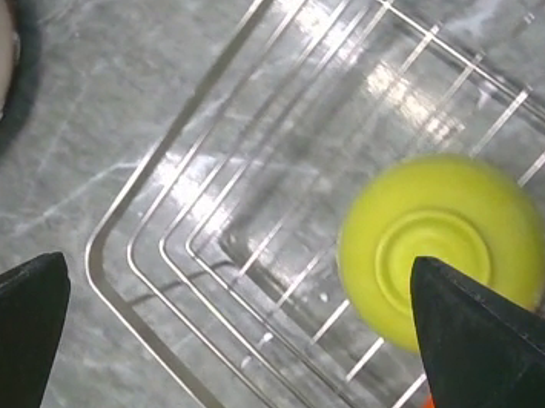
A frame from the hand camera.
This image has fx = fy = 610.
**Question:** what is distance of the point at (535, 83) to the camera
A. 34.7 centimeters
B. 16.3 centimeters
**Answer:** A. 34.7 centimeters

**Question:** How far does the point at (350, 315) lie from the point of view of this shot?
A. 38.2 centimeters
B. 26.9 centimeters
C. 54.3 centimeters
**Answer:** A. 38.2 centimeters

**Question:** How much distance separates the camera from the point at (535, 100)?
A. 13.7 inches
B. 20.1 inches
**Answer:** A. 13.7 inches

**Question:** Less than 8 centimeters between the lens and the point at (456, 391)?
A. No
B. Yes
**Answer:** A. No

